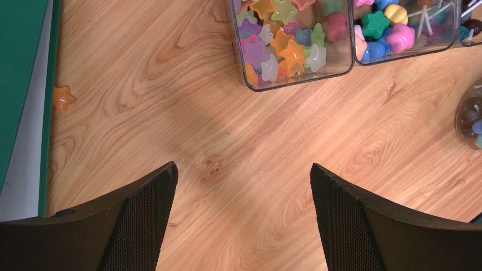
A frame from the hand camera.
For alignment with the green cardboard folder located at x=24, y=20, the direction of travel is left.
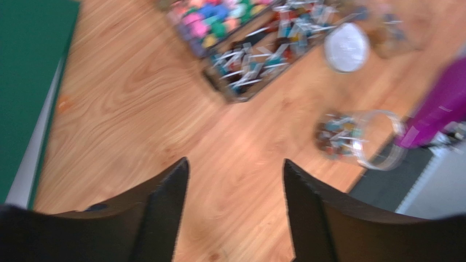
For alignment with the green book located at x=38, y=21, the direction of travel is left.
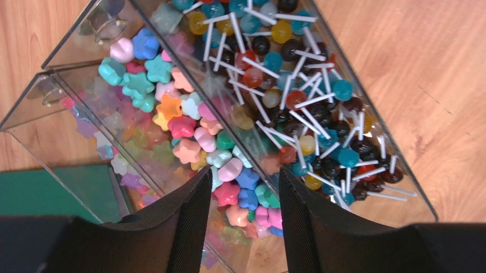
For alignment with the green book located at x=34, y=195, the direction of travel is left.
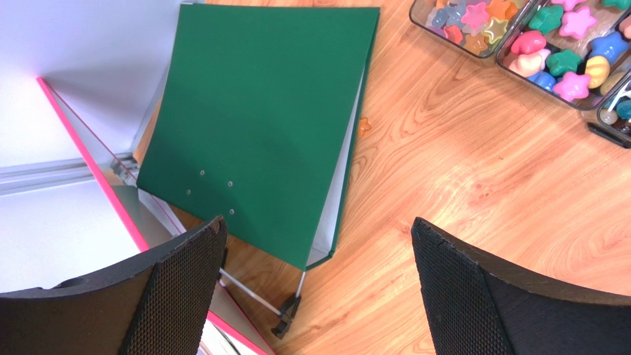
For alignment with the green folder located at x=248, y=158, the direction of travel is left.
